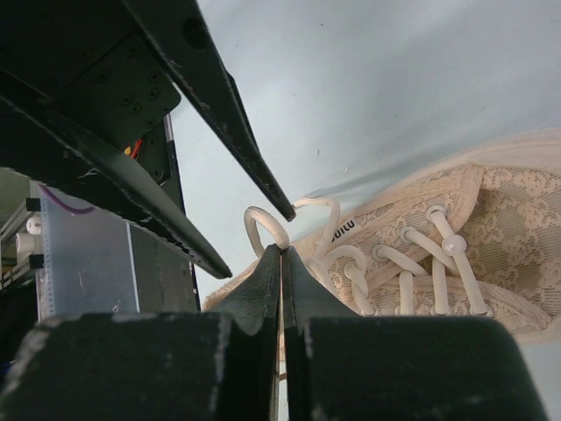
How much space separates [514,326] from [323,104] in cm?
18.9

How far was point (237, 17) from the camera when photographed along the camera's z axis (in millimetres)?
330

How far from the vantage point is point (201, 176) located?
0.361 m

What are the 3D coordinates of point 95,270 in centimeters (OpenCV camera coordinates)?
(-29.6, 9.1, 53.2)

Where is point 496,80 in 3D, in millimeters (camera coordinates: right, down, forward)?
(117, -73, 187)

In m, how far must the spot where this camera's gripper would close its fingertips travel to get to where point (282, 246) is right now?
0.013

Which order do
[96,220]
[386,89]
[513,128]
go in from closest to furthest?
[513,128] → [386,89] → [96,220]

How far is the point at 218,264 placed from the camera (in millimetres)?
145

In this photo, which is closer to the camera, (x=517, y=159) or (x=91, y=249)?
(x=517, y=159)

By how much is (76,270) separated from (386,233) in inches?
23.28

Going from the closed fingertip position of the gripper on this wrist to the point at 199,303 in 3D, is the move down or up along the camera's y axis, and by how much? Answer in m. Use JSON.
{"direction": "down", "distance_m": 0.080}

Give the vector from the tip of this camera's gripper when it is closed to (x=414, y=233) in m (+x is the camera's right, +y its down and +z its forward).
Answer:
(0.062, -0.007, 0.010)

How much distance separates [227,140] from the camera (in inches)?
4.86

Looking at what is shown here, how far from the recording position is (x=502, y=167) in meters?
0.144

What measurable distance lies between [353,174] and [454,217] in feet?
0.328

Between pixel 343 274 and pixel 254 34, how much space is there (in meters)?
0.249

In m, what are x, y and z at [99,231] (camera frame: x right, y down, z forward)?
(-0.285, 0.030, 0.525)

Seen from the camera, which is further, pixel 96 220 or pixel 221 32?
pixel 96 220

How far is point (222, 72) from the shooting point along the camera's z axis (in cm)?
11.3

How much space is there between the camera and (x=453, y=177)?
157 mm

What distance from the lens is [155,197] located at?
5.35 inches

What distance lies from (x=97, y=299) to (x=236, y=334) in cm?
57.4

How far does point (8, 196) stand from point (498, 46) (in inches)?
49.48

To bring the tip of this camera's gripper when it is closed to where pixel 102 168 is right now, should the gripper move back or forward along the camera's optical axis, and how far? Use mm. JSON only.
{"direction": "back", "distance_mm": 39}

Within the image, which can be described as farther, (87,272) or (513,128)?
(87,272)

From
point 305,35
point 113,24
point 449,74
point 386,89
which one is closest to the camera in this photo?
point 113,24

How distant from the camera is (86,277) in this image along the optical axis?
1.824 feet
